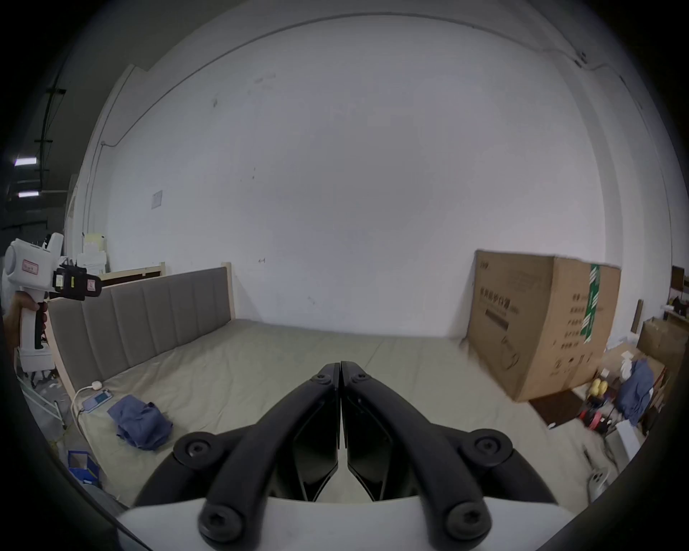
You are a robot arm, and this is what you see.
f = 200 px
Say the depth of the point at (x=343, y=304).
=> About 1.163 meters
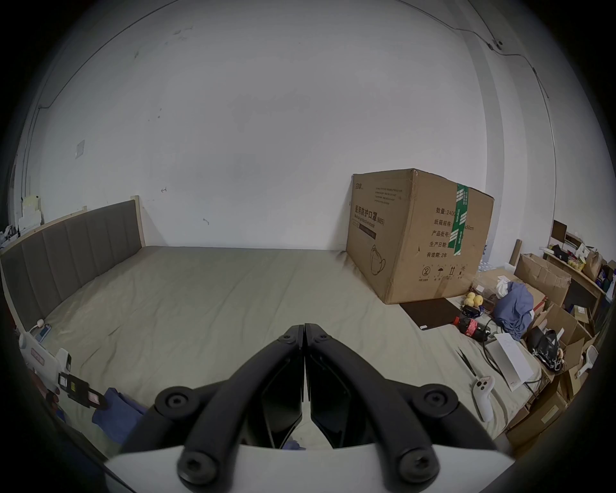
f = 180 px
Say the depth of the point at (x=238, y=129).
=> About 0.886 meters
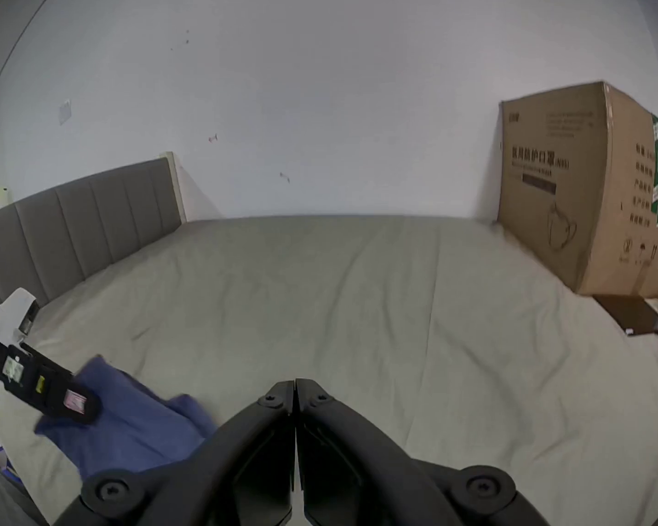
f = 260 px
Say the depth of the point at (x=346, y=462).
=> About 0.061 meters
